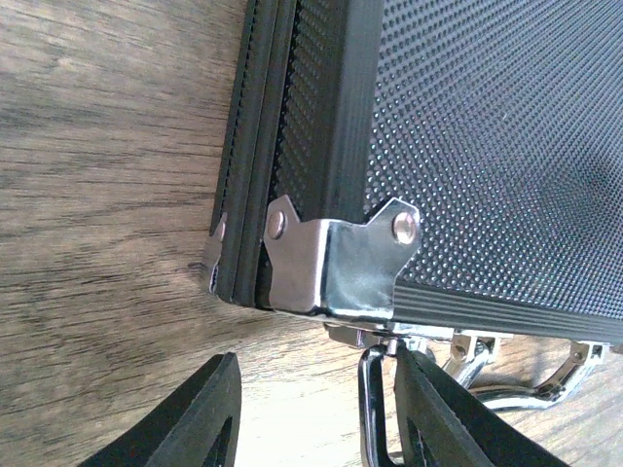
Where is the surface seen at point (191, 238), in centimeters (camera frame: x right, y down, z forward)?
(-3.6, 0.1, 11.0)

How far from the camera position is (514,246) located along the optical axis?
0.089 meters

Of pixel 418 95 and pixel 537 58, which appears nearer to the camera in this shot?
pixel 418 95

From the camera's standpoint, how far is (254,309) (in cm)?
12.0

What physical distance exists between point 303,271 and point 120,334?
64 millimetres

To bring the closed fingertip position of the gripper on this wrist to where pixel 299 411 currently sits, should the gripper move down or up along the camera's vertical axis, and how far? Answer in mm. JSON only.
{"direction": "down", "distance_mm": 23}

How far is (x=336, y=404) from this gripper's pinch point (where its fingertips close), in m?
0.047

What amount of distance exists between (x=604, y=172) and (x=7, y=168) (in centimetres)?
16.7

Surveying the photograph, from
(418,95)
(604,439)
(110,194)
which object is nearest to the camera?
(418,95)

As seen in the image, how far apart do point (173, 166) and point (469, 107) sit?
0.079 metres

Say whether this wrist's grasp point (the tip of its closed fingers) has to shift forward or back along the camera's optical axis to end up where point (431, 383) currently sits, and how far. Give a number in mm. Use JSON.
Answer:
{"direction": "back", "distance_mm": 22}

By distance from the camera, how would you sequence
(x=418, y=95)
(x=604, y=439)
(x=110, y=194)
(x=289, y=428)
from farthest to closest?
(x=604, y=439)
(x=289, y=428)
(x=110, y=194)
(x=418, y=95)

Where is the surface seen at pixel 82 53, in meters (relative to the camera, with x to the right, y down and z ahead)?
(-0.061, -0.048, 0.098)

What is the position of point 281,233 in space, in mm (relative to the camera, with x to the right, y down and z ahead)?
(-6, -1, 70)

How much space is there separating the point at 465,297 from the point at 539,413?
18.0 cm

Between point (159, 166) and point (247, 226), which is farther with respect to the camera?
point (159, 166)

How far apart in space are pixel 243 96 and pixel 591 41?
0.367 ft

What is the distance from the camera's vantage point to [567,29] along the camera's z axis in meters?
0.112

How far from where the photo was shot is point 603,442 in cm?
24.5

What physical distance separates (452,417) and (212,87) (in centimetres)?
10.8

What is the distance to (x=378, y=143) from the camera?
6.8 centimetres

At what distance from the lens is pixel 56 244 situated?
9.2 centimetres

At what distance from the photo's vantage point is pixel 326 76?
0.226 feet

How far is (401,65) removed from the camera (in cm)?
7.2

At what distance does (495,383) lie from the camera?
0.185 meters

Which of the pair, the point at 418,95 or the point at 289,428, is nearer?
the point at 418,95

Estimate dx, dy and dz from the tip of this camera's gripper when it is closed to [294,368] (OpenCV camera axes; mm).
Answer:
(-8, 9, 31)
